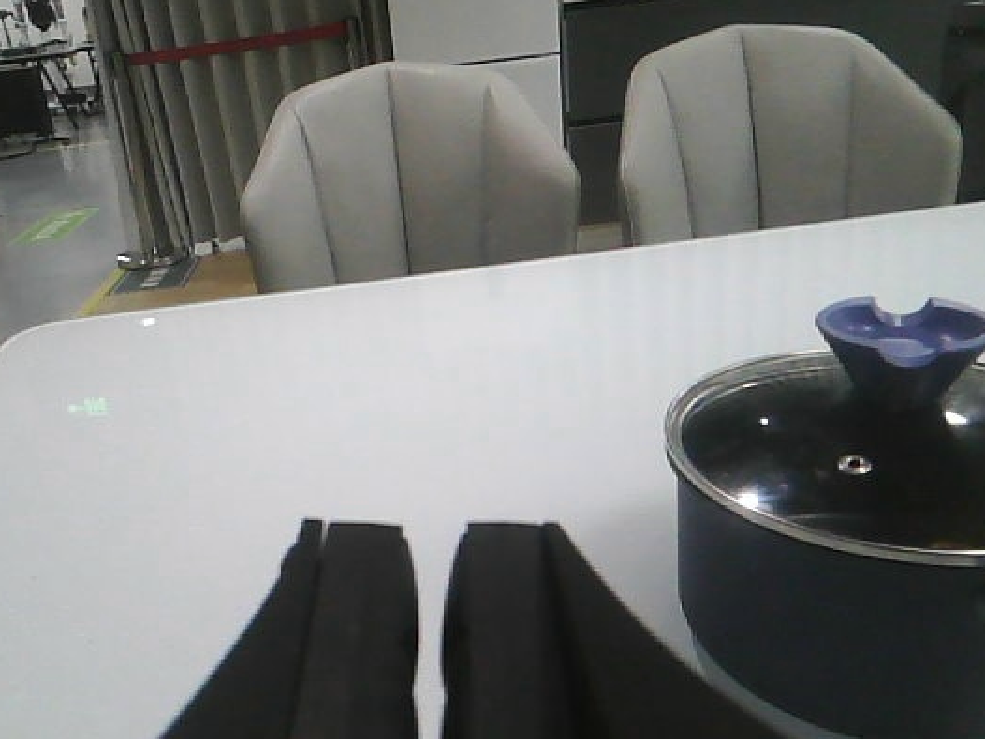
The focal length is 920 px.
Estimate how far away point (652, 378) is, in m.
0.640
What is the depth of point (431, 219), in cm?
134.2
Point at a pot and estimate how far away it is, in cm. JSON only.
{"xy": [800, 547], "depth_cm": 31.2}
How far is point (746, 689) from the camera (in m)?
0.357
